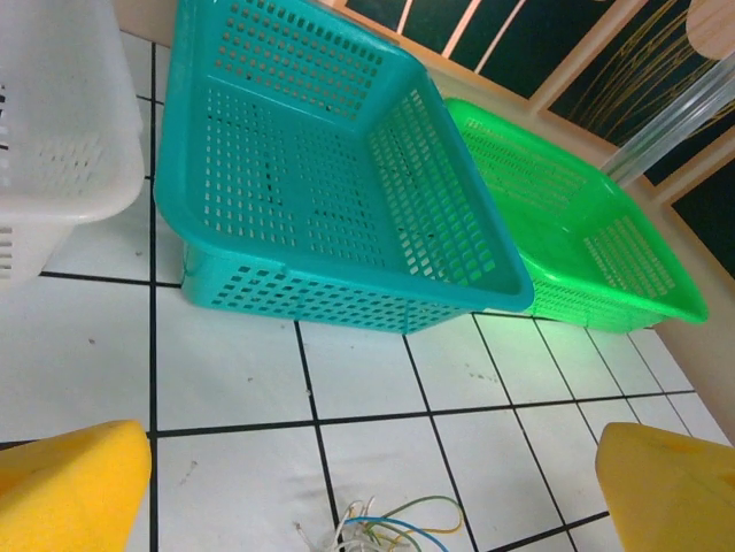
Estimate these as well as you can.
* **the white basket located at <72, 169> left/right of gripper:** Left.
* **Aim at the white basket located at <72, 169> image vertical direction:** Up.
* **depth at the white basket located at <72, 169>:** 231 mm.
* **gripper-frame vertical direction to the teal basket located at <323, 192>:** Down.
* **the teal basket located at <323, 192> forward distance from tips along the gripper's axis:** 367 mm.
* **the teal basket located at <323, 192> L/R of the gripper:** Left.
